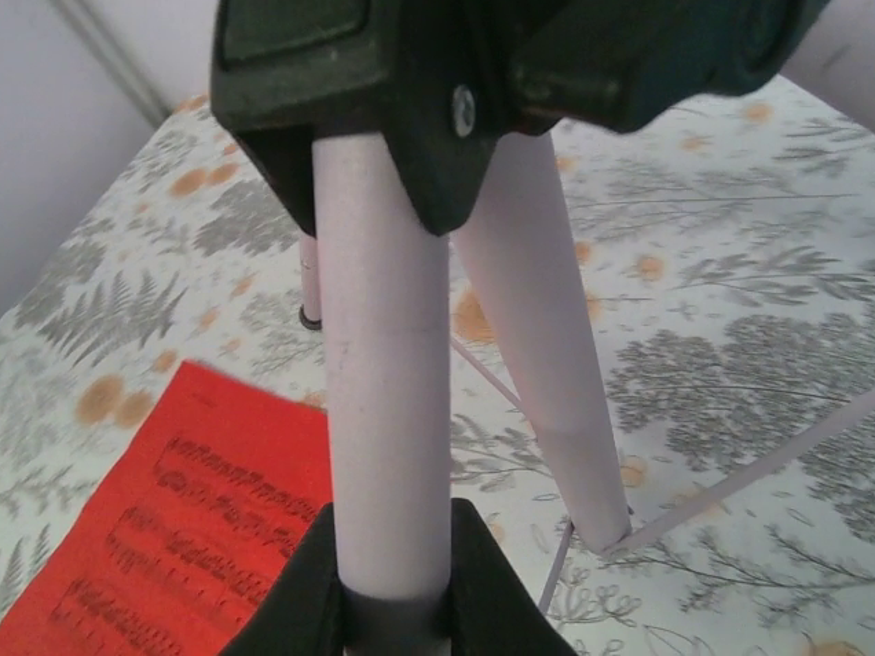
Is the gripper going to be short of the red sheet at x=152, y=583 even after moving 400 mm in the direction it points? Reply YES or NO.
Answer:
NO
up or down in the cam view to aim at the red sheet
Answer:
down
